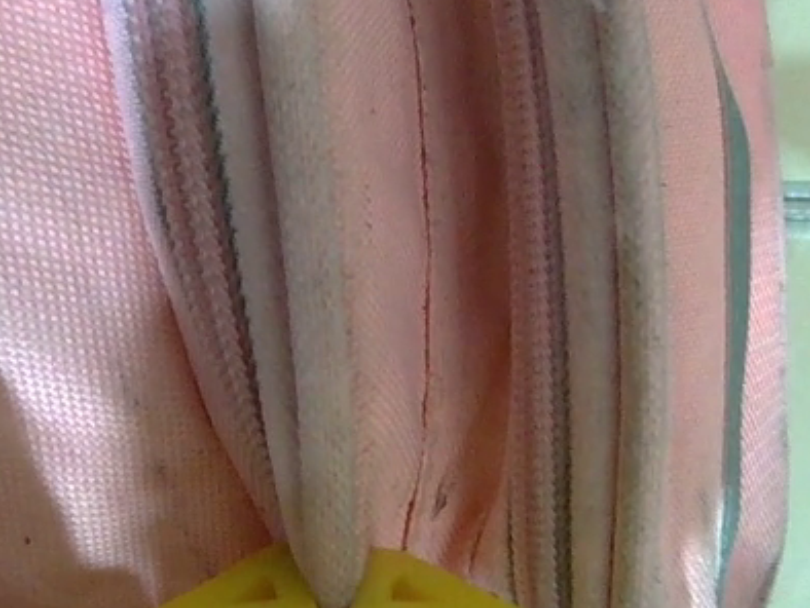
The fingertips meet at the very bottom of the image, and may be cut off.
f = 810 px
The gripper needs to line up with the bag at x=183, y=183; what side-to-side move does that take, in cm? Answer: I need to move sideways to line up with the bag at x=183, y=183, and the move is 1.5 cm left.
